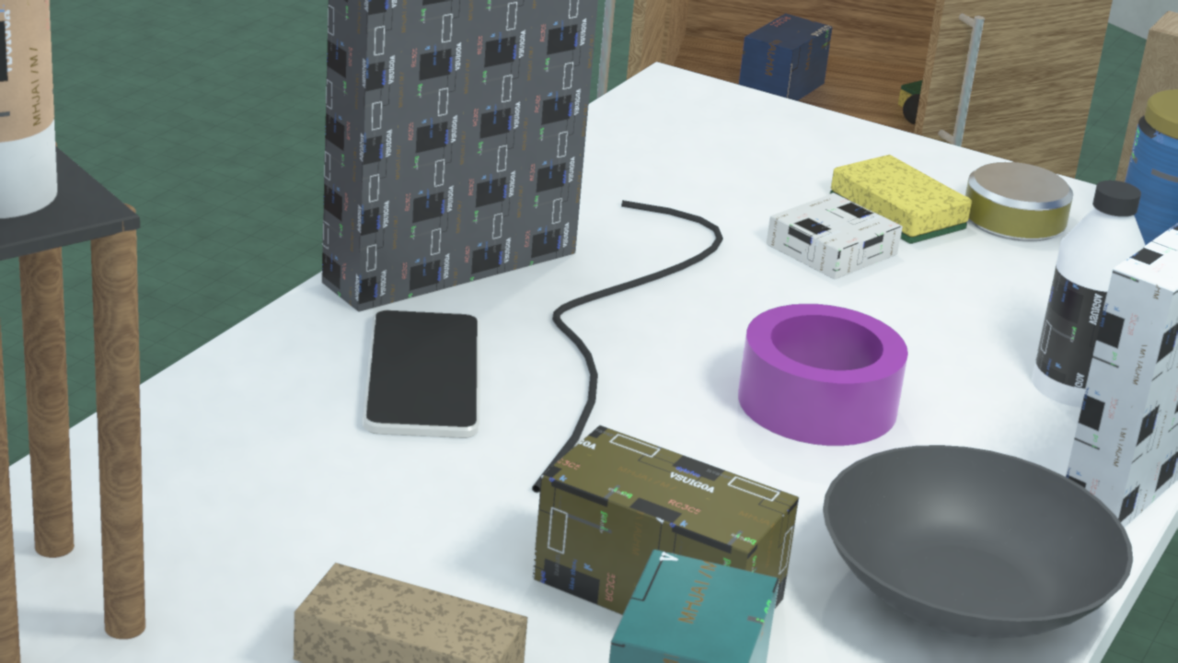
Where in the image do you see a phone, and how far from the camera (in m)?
(423, 375), 1.410 m

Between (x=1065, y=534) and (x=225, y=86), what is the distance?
3118 millimetres

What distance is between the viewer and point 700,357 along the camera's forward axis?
1.479 meters

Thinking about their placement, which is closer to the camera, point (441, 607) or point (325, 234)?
point (441, 607)

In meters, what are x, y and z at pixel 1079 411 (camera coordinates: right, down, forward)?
(0.339, 0.055, 1.457)

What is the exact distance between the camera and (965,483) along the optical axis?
4.308 ft

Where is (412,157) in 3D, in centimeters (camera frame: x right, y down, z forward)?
(-12.3, -12.1, 146.4)

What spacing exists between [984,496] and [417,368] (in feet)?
1.262

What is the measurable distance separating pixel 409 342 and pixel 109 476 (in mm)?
376

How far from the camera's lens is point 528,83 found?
1.500m

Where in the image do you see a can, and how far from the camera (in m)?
(1019, 201), 1.673 m

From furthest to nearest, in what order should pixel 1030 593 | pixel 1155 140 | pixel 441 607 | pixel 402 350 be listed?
pixel 1155 140 > pixel 402 350 > pixel 1030 593 > pixel 441 607

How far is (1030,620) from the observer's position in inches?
45.69

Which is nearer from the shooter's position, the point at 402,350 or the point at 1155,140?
the point at 402,350

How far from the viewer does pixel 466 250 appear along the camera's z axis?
1.533 meters

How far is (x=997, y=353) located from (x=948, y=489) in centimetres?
23.6

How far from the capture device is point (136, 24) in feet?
14.485

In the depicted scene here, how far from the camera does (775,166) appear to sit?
1779 mm

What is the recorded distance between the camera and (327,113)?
146.3 cm
